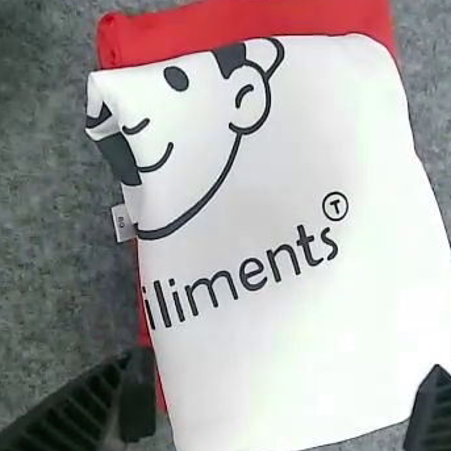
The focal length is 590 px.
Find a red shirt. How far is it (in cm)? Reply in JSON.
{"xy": [266, 12], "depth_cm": 26.7}
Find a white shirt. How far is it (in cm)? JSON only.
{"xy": [292, 216], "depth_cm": 23.6}
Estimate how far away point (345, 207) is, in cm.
24.3
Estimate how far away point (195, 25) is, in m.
0.25
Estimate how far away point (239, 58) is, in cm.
22.6
